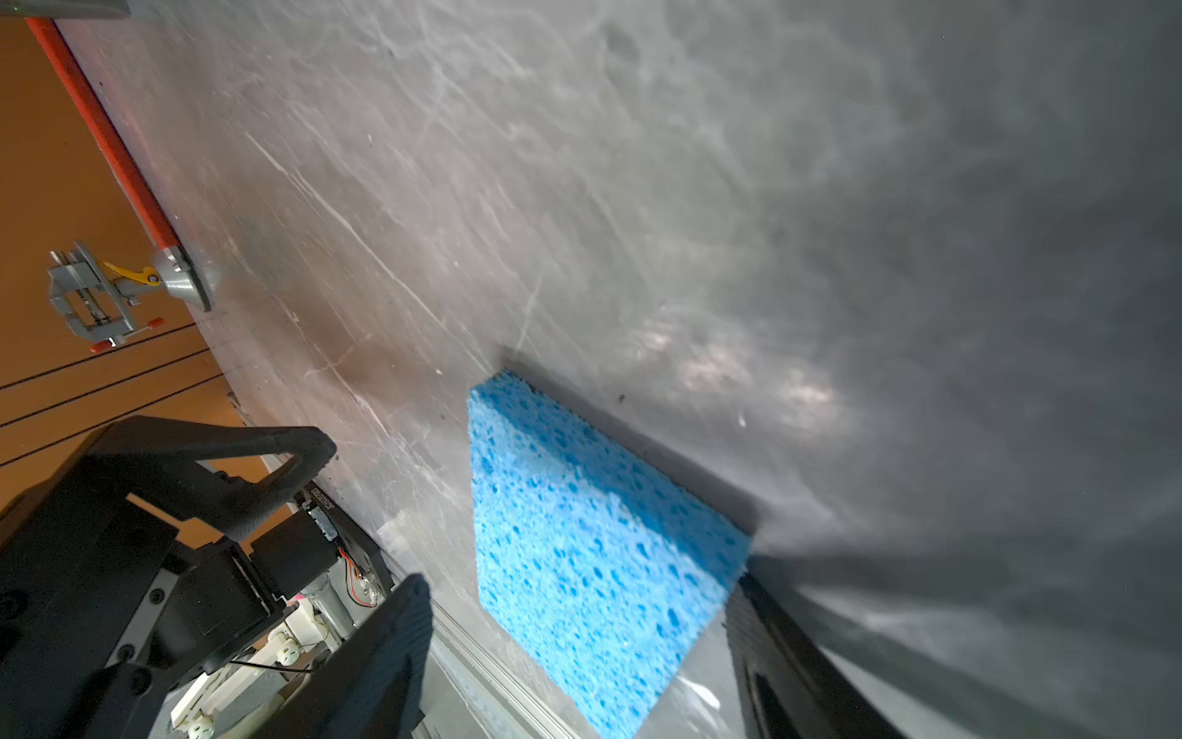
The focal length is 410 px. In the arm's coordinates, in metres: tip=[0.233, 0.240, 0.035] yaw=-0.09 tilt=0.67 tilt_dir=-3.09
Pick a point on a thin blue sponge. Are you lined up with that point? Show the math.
Thin blue sponge: pixel (609, 565)
Going straight down, the gripper lands at: (609, 560)
Offset right in the picture: about 0.000 m
Offset up in the picture: about -0.003 m
Picture right, in the arm's axes = (cos(yaw), sin(yaw)) = (cos(-0.09), sin(-0.09)) = (0.996, -0.090)
Picture up, in the arm's axes = (-sin(yaw), cos(yaw)) = (0.090, 0.996)
Move = offset right * picture right + offset up * picture up = 0.000 * (0.996, -0.090) + (-0.003) * (0.090, 0.996) = (0.000, -0.003) m
Target = tip + move = (0.233, 0.240) + (0.000, -0.003) = (0.233, 0.237) m
Length of the move = sqrt(0.000^2 + (-0.003)^2) = 0.003 m
Lined up (within 0.02 m)? 0.003 < 0.02, so yes
